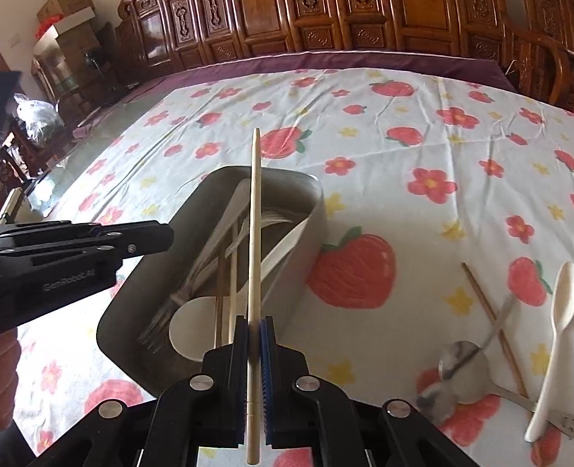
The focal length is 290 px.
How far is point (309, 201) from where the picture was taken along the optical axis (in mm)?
267

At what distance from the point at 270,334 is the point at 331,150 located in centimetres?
29.5

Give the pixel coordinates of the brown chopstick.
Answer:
(511, 364)

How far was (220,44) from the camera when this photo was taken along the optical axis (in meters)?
1.21

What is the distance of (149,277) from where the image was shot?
231 mm

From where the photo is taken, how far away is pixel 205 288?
0.840 feet

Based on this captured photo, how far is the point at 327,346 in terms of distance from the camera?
7.95 inches

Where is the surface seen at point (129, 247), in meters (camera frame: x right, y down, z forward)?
(-0.088, 0.007, 0.147)

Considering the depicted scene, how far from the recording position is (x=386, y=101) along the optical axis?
0.42m

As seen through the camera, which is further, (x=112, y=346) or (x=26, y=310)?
(x=112, y=346)

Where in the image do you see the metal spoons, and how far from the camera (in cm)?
(463,370), 15.6 cm

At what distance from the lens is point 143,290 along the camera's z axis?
0.741ft

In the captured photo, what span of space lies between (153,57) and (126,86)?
11.50 inches

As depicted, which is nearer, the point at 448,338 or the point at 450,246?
the point at 448,338

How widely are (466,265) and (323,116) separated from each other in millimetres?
303

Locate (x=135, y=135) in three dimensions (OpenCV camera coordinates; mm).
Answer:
(-336, -228, 570)

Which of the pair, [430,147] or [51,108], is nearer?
[430,147]

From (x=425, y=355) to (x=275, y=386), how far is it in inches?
6.06

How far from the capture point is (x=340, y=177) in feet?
1.05
